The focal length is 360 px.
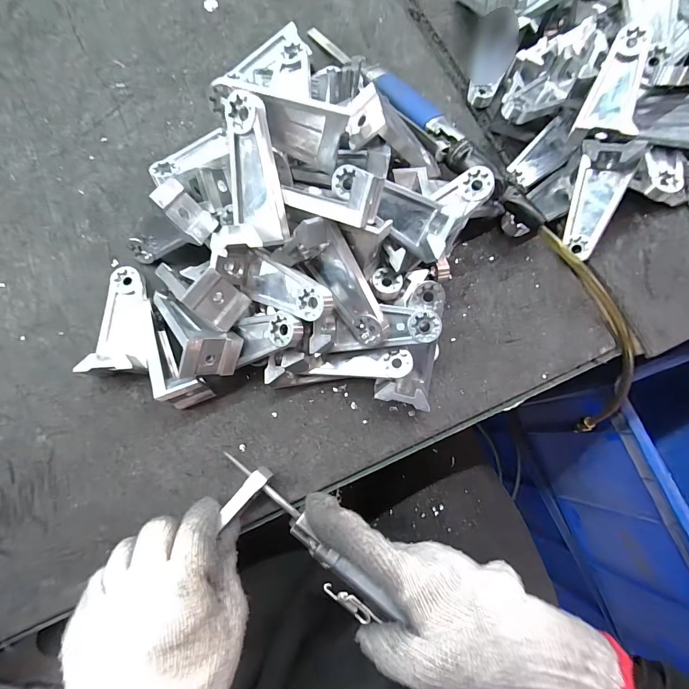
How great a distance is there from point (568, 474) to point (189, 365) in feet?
2.305

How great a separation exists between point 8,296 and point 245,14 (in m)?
0.383

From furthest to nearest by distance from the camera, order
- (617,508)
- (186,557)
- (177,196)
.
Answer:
(617,508) → (177,196) → (186,557)

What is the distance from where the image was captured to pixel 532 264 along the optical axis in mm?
341

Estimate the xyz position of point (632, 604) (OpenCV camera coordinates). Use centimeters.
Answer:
(48.7, 44.0, 61.3)

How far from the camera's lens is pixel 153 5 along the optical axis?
15.75 inches

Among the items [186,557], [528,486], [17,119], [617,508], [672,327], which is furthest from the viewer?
[528,486]

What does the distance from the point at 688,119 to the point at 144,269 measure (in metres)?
0.479

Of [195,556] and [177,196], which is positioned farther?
[177,196]

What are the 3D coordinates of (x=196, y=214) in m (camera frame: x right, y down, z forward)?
(-0.113, -0.099, 0.277)

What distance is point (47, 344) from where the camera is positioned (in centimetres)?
31.1

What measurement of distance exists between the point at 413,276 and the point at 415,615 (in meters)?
0.232

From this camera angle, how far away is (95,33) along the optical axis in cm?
39.0

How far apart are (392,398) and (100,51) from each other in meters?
0.473

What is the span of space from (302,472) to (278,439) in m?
0.033

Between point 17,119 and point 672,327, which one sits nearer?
point 672,327

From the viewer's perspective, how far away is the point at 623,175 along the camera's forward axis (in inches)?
12.11

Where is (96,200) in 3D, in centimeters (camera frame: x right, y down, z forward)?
(-23.5, -13.7, 34.4)

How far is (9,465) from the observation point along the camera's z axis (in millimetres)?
289

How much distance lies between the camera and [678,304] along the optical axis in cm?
32.2

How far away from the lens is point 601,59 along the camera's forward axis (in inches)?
11.76

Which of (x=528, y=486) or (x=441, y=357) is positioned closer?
(x=441, y=357)

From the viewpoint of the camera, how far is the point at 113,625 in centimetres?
20.8
